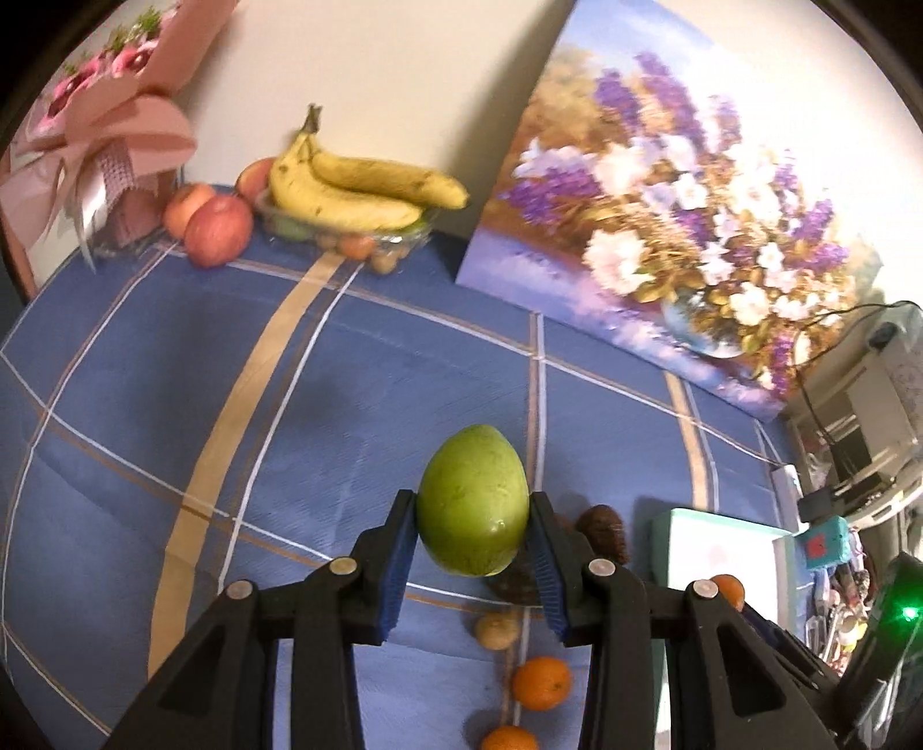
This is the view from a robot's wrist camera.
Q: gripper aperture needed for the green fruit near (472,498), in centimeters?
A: 3.5 cm
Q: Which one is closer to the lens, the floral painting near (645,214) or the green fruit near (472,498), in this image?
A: the green fruit
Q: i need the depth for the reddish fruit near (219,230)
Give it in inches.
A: 9.7 in
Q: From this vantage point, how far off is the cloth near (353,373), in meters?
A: 0.268 m
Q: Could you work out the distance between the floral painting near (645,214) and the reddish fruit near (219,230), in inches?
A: 16.7 in
